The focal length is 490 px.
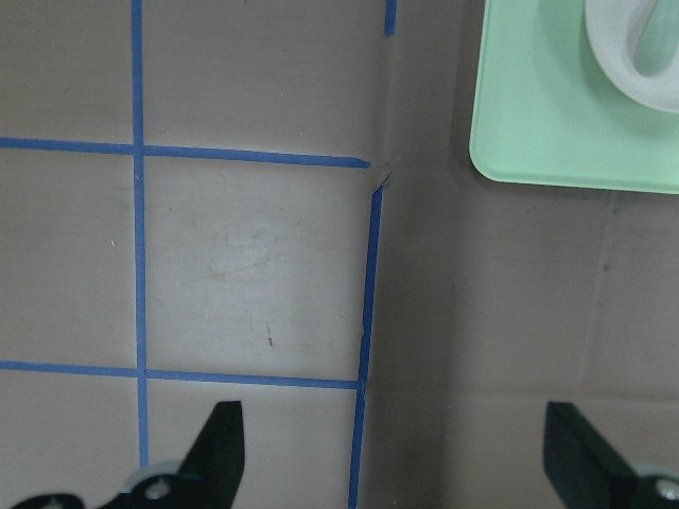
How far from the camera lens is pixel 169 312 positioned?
1.702ft

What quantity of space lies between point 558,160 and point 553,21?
13.1cm

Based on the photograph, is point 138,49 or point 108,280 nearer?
point 138,49

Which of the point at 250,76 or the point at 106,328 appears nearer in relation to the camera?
the point at 250,76

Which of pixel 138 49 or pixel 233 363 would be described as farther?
pixel 233 363

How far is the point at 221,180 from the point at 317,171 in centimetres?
9.8

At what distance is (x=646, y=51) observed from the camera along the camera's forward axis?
463 millimetres

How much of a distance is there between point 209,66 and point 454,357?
389mm

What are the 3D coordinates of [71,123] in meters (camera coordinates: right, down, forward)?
(-0.269, -0.128, 0.482)

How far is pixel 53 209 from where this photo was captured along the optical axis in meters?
0.50

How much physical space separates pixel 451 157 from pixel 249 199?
0.680 feet

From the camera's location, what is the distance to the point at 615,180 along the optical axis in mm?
493

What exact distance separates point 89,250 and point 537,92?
0.48 metres

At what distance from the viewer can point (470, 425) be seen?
545 millimetres

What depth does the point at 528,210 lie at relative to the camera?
1.645 ft

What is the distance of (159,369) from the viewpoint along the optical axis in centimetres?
53.1

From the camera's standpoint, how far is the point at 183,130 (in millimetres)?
485

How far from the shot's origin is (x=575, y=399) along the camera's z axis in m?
0.54

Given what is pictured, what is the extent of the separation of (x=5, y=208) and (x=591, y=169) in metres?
0.59

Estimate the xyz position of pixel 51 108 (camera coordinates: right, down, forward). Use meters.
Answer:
(-0.287, -0.142, 0.479)

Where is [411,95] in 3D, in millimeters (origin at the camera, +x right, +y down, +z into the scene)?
(65, -154, 480)
